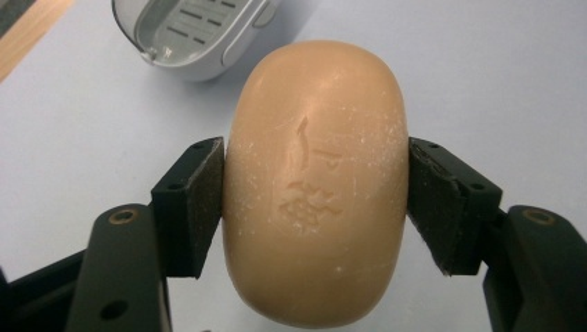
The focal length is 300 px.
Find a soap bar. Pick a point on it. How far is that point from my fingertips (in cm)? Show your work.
Where the fingertips would meet: pixel (306, 153), depth ≈ 10.8 cm
Soap bar: pixel (314, 198), depth ≈ 8.0 cm
Ahead = object depth − fingertip depth = 8.0 − 10.8 = -2.8 cm
Right of the fingertips ≈ 0.1 cm
Down from the fingertips ≈ 1.3 cm
Straight-line distance = √(ahead² + right² + down²) = √((-2.8)² + 0.1² + 1.3²) = 3.1 cm
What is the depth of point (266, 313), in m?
0.087
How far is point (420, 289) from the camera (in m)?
0.194
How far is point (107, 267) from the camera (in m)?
0.056
